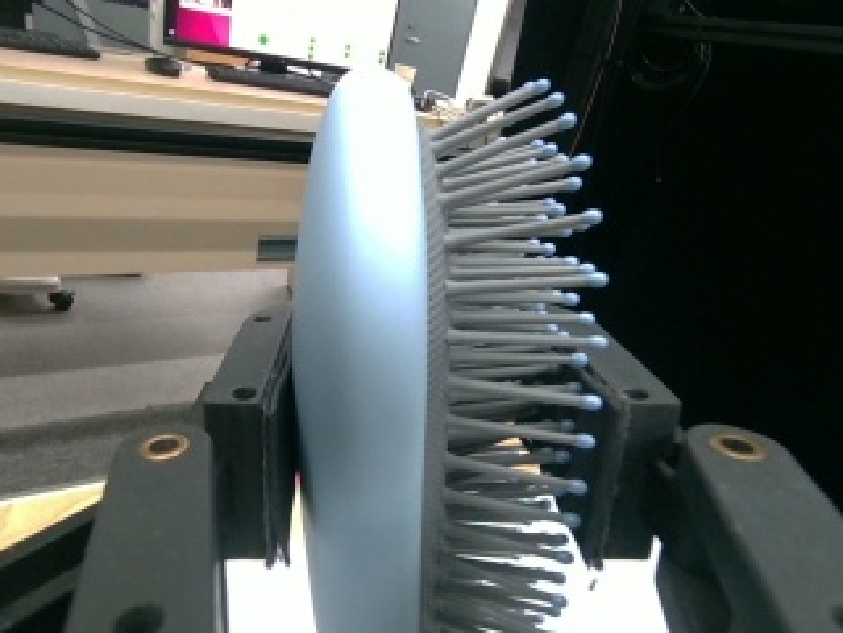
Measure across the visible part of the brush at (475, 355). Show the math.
Real size ≈ 4.3 cm
Opposite edges: (294, 348), (589, 360)
Size in pixels = sqrt((589 - 294)^2 + (360 - 348)^2) = 295 px
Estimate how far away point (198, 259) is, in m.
1.367
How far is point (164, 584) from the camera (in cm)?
5.0
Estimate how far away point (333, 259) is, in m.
0.073
